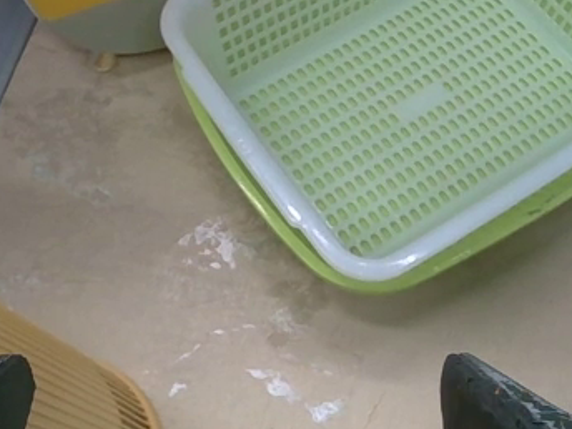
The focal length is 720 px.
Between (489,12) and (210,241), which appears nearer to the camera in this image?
(210,241)

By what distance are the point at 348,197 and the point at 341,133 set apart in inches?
2.28

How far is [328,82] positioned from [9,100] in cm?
27.2

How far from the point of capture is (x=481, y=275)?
55.2 cm

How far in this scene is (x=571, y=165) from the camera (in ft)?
1.530

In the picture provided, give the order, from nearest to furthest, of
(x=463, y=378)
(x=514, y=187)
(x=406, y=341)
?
1. (x=463, y=378)
2. (x=514, y=187)
3. (x=406, y=341)

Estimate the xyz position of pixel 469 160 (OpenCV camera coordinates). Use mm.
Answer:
(148, -43, 584)

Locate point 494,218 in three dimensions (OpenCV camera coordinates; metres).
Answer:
(0.130, 0.003, 0.451)

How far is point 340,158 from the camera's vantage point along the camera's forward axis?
0.582m

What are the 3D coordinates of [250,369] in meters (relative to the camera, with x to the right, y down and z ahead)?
(-0.026, 0.113, 0.517)

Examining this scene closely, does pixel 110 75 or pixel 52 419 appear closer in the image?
pixel 52 419

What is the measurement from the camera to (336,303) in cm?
54.0

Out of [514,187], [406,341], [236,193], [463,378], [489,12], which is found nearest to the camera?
[463,378]

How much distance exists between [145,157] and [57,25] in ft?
0.396

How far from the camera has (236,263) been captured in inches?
21.77

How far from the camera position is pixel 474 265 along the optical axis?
0.556 meters

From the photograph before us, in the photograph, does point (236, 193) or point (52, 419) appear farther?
point (236, 193)

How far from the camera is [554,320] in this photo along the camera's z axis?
0.538 m

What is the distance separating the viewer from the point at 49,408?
11.54 inches

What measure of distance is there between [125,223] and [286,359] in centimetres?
16.7

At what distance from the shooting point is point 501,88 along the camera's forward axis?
0.612m

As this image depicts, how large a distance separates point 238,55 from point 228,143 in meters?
0.119

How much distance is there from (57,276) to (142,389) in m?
0.112
